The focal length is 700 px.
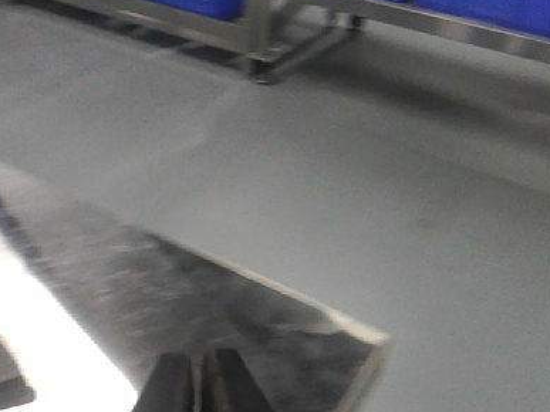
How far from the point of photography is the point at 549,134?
2.446 meters

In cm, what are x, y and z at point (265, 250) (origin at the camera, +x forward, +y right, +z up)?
(180.2, -2.6, -11.5)

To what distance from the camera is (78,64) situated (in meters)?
2.697

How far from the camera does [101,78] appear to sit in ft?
8.520

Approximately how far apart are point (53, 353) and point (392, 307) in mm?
1324

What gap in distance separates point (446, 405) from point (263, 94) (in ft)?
4.746

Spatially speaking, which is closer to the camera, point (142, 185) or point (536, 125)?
point (142, 185)

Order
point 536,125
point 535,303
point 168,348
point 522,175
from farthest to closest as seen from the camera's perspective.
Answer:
point 536,125
point 522,175
point 535,303
point 168,348

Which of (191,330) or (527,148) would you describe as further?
(527,148)

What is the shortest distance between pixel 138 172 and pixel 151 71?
0.735 m

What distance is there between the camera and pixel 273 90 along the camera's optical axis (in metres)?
2.602

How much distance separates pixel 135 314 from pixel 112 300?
2.1cm

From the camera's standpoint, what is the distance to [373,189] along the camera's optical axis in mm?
2087

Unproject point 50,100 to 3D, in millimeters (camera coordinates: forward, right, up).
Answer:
(2423, -793, 376)

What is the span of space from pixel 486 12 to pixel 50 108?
141.9 centimetres

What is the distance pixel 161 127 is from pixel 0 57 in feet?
2.858

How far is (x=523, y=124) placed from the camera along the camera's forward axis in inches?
98.32

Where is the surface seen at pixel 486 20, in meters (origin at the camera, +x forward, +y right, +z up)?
(2.147, 0.609, 0.539)

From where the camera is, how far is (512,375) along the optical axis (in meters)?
1.516

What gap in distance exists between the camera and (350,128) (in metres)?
2.390

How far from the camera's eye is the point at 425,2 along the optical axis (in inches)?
87.73

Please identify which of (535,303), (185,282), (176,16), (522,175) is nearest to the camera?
(185,282)

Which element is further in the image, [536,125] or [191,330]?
[536,125]
